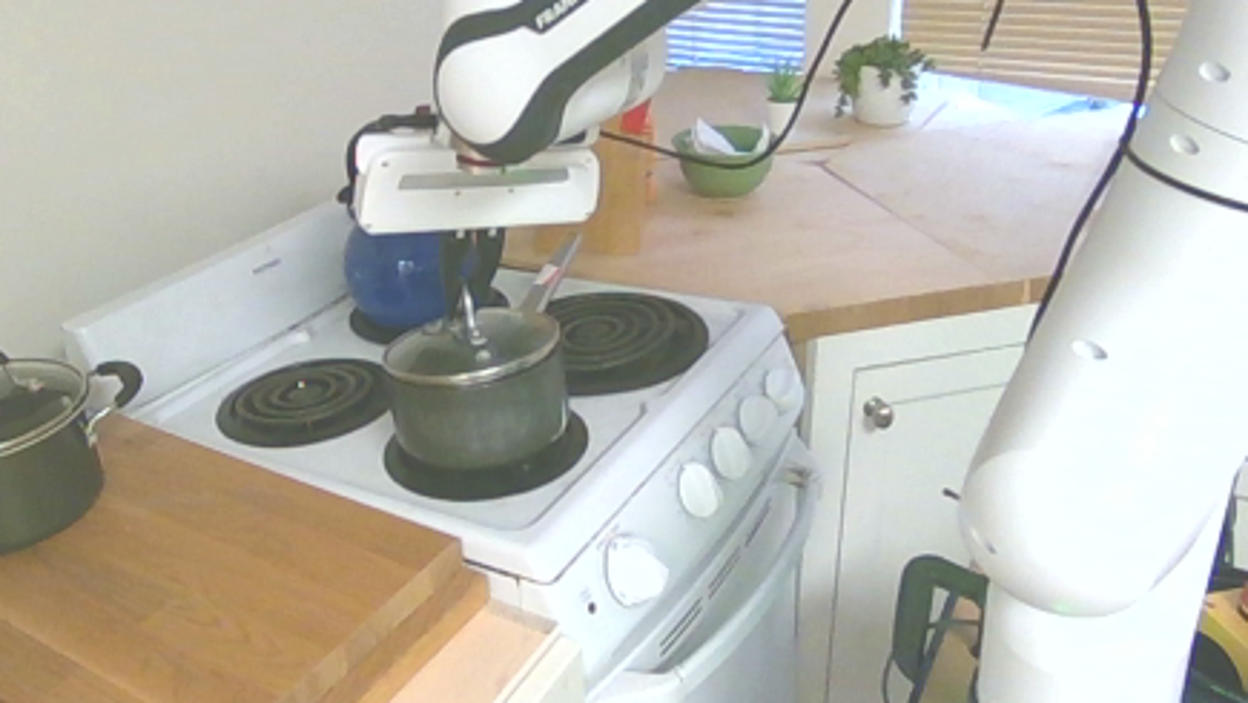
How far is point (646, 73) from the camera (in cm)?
78.3
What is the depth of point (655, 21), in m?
0.65
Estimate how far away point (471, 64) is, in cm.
71.6
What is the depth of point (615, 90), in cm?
76.3
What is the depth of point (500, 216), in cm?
93.4
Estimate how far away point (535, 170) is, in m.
0.92
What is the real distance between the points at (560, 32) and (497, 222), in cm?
27.6
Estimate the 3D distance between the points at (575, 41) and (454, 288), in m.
0.34
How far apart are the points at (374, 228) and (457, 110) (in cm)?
20.1
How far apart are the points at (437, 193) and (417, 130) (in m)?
0.05
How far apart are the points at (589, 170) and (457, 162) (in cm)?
11.0
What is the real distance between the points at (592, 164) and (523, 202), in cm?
6.3
